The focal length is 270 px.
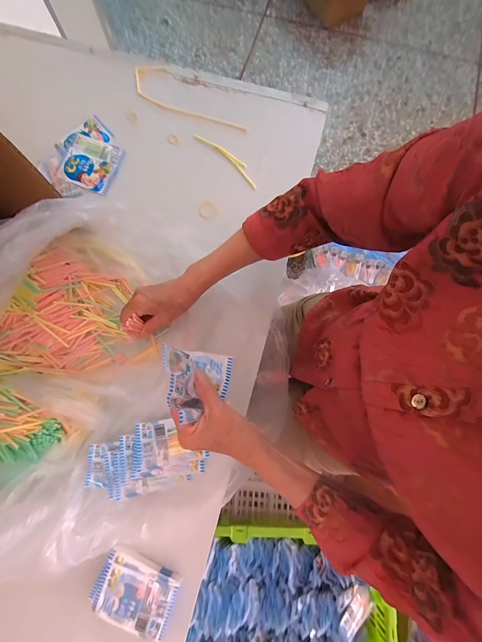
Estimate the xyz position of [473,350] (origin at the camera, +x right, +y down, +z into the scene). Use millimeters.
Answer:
(183, 23, 215)

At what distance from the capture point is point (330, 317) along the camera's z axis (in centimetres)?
51.7

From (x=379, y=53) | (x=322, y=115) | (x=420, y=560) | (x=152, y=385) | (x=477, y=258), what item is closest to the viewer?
(x=477, y=258)

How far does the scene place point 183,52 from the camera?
1593mm

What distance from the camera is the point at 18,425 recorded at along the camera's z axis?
1.241 feet

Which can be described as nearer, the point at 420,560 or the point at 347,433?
the point at 420,560

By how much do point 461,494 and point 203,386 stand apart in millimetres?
254

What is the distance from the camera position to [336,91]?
1631mm

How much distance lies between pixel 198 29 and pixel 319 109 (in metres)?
1.65

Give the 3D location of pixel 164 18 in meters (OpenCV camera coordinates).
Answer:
(-0.457, -1.803, 1.628)

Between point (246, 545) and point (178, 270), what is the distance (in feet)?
1.88

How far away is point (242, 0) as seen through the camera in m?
1.79

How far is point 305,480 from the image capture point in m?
0.32

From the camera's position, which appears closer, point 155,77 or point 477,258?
point 477,258

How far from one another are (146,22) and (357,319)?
224.2 cm

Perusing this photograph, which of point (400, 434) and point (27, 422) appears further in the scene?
point (27, 422)

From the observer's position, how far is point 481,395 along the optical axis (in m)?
0.21

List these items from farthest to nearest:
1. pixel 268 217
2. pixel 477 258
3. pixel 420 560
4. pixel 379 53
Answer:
pixel 379 53
pixel 268 217
pixel 420 560
pixel 477 258

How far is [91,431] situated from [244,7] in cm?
260.2

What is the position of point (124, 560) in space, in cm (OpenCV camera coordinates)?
(-15.9, 32.9, 37.5)

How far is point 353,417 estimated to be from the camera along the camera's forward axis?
0.40 metres

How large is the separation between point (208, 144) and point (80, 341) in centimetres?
45.0

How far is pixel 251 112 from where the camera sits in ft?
2.06
